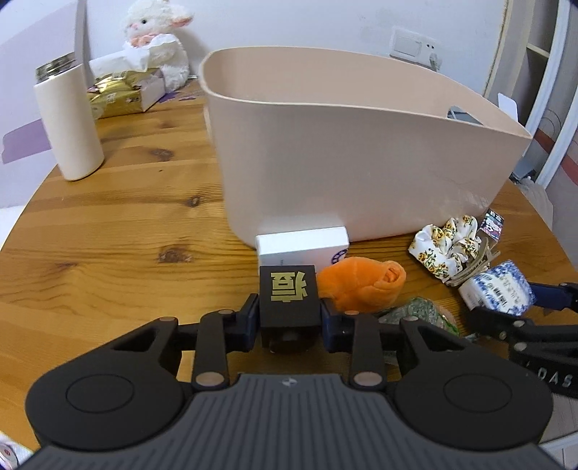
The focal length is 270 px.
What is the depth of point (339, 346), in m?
0.101
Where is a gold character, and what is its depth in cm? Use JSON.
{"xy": [289, 295], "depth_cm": 13.3}
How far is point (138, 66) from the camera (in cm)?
35.6
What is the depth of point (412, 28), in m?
0.502
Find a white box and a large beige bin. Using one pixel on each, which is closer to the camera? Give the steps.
White box: pixel (303, 246), depth ≈ 17.0 cm
Large beige bin: pixel (361, 145), depth ≈ 12.9 cm
Comparison: 12.9 < 17.0
Answer: large beige bin
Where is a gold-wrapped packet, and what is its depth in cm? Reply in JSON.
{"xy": [116, 96], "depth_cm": 35.5}
